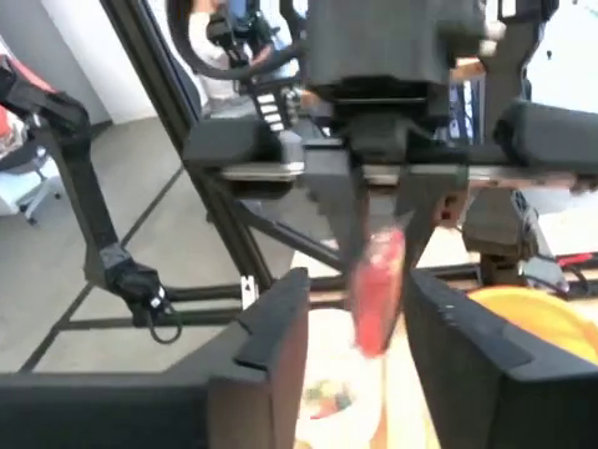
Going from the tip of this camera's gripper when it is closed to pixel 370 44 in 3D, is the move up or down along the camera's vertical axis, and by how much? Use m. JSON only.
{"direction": "up", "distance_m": 0.077}

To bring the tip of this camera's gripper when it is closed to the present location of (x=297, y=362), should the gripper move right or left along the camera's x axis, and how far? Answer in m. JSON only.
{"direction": "left", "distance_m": 0.019}

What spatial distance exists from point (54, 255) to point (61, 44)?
2.12 meters

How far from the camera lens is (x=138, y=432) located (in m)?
0.04

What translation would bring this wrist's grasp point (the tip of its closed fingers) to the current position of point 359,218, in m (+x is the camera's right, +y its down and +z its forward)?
(0.008, -0.020, 0.068)

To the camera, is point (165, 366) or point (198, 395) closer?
point (198, 395)

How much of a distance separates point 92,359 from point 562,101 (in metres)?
3.09

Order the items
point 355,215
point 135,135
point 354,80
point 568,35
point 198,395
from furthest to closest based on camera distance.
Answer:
point 135,135 > point 568,35 > point 355,215 > point 354,80 > point 198,395

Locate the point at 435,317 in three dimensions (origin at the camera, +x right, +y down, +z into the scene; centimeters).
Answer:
(2.7, 1.9, 8.0)

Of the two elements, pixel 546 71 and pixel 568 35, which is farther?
pixel 568 35

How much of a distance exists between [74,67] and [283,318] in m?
4.64

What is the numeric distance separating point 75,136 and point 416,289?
67.7 centimetres

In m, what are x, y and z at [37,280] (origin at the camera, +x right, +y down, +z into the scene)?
(-1.655, 0.353, 2.692)

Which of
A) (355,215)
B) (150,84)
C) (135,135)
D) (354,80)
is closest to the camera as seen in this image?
(354,80)

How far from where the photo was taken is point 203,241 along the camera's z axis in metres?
2.46

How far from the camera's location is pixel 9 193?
3530mm

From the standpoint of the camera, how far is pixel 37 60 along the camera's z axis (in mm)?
3704

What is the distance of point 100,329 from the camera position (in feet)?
6.94

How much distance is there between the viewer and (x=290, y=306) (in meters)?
0.08

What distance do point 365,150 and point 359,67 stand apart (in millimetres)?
47

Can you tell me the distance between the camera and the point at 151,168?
3539 mm

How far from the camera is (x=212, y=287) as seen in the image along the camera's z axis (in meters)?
0.76

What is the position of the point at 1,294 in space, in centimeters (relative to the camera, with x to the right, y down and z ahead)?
(-187.2, 44.6, 268.8)

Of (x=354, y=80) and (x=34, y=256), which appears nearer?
(x=354, y=80)

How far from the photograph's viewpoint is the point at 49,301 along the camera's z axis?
96.70 inches

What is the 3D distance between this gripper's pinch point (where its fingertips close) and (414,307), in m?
0.02

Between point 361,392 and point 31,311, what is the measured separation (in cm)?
251.7
